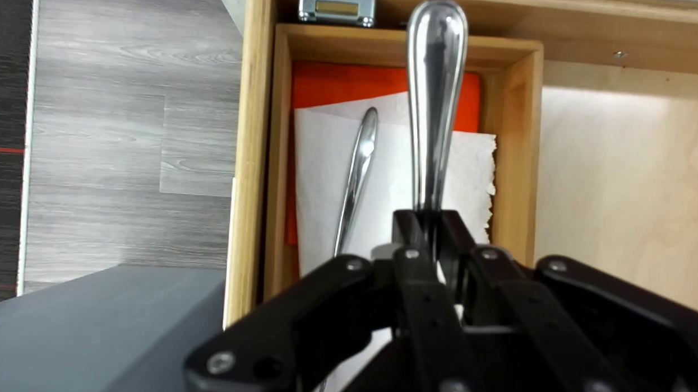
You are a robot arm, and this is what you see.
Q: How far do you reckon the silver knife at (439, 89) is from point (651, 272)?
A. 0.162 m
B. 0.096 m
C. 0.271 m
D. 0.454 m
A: C. 0.271 m
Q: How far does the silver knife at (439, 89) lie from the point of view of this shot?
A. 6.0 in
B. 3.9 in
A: A. 6.0 in
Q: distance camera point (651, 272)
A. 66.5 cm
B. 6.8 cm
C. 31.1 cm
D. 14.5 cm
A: C. 31.1 cm
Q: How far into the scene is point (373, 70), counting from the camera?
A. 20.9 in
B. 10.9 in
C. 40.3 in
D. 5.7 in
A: B. 10.9 in
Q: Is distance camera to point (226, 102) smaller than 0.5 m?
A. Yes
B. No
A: B. No
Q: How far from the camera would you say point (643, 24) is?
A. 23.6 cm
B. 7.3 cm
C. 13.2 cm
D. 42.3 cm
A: A. 23.6 cm
